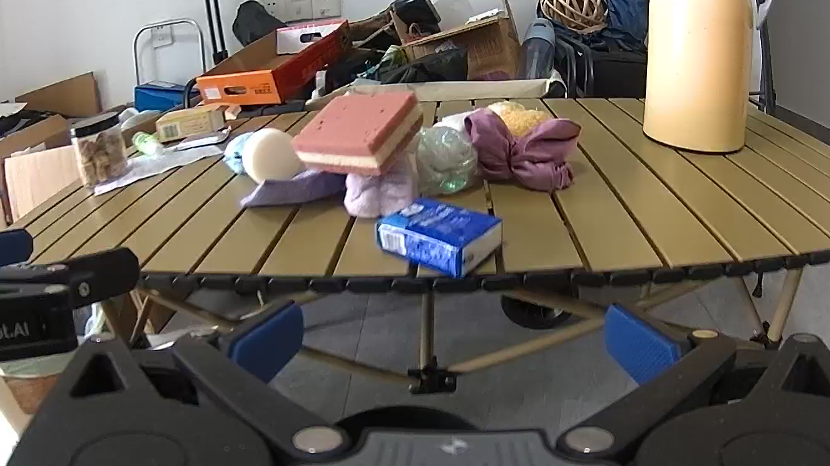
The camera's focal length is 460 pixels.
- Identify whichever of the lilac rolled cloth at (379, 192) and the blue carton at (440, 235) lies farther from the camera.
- The lilac rolled cloth is the more distant one.
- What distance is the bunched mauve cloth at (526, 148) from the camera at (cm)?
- Roughly 41.8 cm.
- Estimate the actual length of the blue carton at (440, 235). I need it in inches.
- around 3.4 in
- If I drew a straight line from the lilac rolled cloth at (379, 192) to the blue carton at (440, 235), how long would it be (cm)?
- Just about 9.2 cm.
